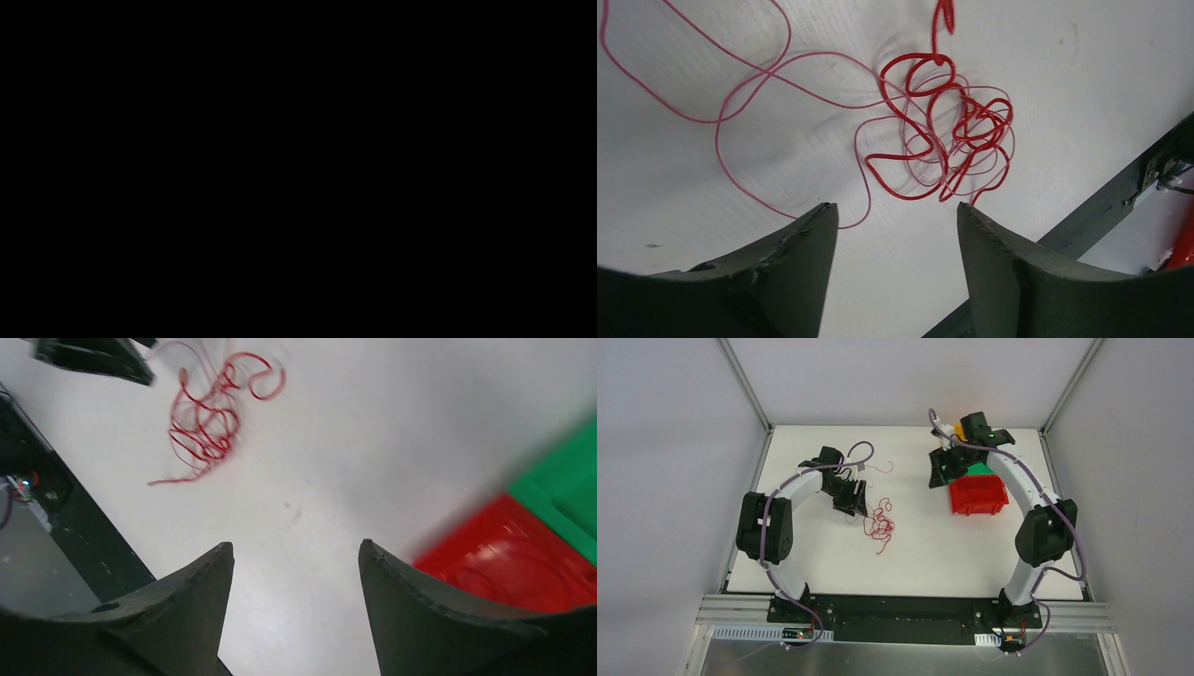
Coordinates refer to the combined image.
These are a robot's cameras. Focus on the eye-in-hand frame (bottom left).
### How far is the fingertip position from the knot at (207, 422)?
24.7 cm

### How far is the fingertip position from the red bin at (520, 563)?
19.7 cm

